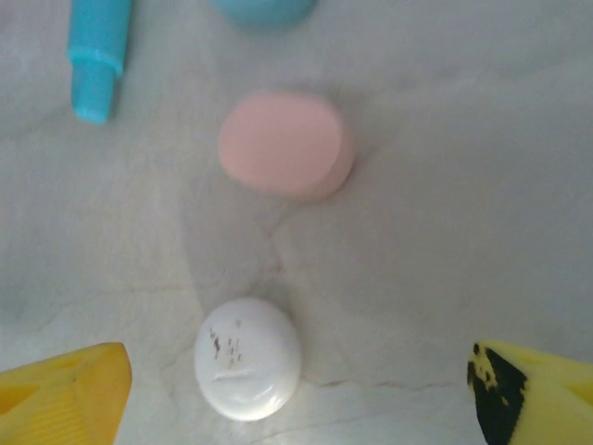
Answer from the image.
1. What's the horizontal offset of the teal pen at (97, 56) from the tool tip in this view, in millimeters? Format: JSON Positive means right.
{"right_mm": -119}
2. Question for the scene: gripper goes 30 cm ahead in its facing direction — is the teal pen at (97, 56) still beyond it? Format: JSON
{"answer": false}
